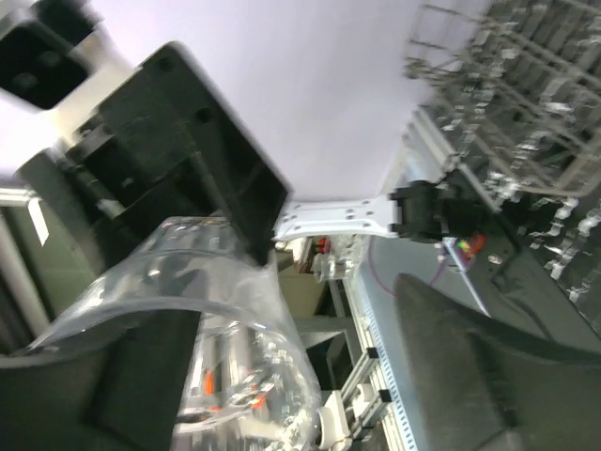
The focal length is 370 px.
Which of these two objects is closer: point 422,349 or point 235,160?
point 422,349

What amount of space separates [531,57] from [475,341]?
0.562 m

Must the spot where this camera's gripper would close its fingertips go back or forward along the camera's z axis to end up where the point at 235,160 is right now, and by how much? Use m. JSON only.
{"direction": "forward", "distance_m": 0.049}

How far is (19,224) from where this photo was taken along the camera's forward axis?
8.893 feet

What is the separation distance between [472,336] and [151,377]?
0.076m

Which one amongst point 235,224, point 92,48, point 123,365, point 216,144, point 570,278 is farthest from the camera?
point 570,278

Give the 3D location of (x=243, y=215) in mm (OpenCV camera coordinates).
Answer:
(-27, -6, 167)

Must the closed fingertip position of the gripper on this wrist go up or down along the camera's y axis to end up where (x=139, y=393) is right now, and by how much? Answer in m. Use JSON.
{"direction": "down", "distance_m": 0.018}

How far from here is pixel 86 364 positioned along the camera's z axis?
0.063 m

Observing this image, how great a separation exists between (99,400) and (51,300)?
13.274ft

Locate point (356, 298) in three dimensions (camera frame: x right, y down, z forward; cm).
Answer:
(15.1, 19.8, 106.2)

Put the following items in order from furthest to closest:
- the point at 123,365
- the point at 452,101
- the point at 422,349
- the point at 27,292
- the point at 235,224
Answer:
the point at 27,292
the point at 452,101
the point at 235,224
the point at 422,349
the point at 123,365

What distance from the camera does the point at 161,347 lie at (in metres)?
0.094

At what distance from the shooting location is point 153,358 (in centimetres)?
9.0

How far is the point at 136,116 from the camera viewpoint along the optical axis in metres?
0.199

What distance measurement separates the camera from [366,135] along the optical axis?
0.819 metres

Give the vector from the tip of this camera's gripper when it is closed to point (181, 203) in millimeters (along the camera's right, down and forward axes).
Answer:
(-70, -35, 66)

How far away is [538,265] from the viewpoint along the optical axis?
47.5cm

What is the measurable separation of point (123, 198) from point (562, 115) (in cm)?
50.3

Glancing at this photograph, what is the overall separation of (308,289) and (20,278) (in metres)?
2.427

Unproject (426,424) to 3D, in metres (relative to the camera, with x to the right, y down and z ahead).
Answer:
(0.035, 0.056, 0.105)

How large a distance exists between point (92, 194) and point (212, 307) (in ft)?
0.455

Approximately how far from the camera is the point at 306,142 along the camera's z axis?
80.5 centimetres

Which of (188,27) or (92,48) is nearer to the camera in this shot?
(92,48)

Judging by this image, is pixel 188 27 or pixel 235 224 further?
pixel 188 27

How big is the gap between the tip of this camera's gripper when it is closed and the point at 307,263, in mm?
1486

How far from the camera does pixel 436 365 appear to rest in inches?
3.79
